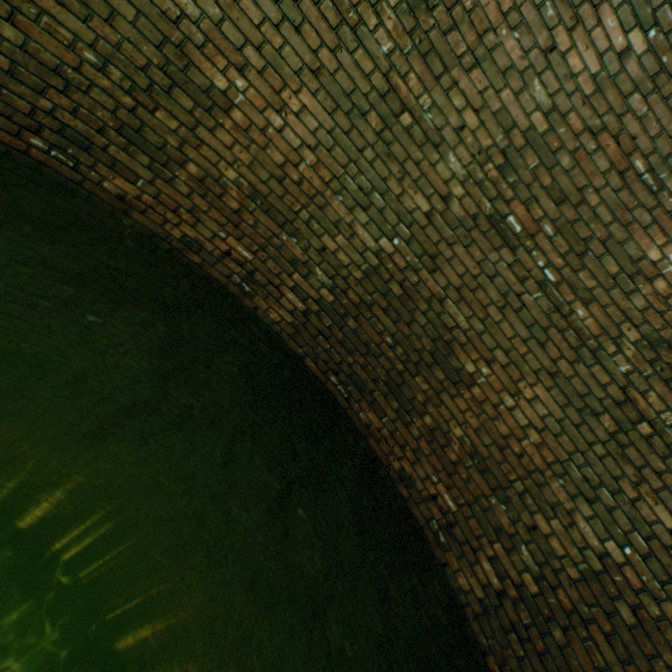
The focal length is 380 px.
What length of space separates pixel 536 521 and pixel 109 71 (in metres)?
4.75

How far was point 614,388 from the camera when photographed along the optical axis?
316 centimetres

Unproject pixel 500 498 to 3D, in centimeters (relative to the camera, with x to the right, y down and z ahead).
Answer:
(150, 147, 358)

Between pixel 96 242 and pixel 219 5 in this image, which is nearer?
pixel 219 5

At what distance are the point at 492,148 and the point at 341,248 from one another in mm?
1437

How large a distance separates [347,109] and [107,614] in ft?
25.4

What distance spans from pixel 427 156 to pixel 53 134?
108 inches

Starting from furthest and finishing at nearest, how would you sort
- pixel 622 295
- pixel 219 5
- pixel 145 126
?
1. pixel 622 295
2. pixel 145 126
3. pixel 219 5

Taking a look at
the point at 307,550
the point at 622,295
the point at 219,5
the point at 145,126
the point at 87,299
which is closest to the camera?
the point at 219,5

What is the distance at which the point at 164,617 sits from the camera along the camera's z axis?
18.2 ft

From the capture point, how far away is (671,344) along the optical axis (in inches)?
118

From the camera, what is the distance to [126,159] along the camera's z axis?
2829mm

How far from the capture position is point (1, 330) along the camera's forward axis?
3707mm

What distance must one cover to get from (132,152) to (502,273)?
3129mm

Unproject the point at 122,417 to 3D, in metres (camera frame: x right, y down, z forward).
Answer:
(-2.56, 0.97, 4.63)

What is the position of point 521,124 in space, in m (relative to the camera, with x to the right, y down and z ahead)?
(1.42, -1.61, 2.85)

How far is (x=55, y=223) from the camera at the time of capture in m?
3.06

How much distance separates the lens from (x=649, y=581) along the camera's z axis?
117 inches

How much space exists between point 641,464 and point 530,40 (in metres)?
3.29

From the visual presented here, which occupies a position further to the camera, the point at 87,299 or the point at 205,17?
the point at 87,299

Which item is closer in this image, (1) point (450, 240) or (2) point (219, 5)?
(2) point (219, 5)

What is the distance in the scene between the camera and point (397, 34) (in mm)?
2540

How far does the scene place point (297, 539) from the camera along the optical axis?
4.55 metres
